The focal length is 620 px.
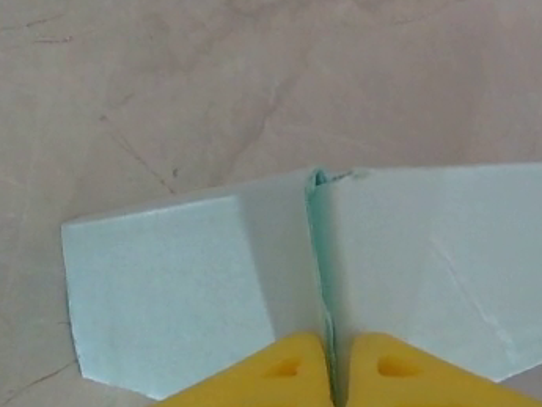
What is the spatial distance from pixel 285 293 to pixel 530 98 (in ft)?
0.878

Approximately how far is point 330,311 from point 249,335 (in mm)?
22

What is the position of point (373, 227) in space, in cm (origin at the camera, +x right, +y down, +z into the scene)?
(1.6, 0.4, 9.8)

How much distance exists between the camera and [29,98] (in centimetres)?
16.8

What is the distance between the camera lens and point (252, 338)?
4.42 inches

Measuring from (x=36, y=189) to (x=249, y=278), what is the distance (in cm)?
8.2

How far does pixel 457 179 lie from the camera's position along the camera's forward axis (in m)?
0.111

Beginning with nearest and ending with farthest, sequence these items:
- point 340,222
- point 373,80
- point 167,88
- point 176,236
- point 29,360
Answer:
1. point 340,222
2. point 176,236
3. point 29,360
4. point 167,88
5. point 373,80

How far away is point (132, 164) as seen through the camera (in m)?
0.184

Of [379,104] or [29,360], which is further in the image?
[379,104]

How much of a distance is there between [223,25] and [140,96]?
4.1cm

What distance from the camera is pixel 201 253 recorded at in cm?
12.1

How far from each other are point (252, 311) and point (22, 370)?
81mm

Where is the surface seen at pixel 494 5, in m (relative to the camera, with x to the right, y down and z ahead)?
(0.118, -0.105, 0.309)

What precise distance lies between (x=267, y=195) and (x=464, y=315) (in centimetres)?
4.1

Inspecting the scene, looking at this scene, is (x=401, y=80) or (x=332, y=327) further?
(x=401, y=80)

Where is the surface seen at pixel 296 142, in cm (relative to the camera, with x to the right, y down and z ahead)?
(0.9, -2.2, 22.0)

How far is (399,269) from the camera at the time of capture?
0.331 ft

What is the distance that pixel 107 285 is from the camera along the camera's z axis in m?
0.152

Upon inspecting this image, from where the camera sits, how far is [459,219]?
0.364 ft

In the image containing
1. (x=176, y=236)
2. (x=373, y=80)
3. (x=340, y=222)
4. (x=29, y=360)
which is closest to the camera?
(x=340, y=222)

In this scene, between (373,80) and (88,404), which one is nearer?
(88,404)

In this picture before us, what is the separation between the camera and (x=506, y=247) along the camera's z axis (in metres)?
0.119
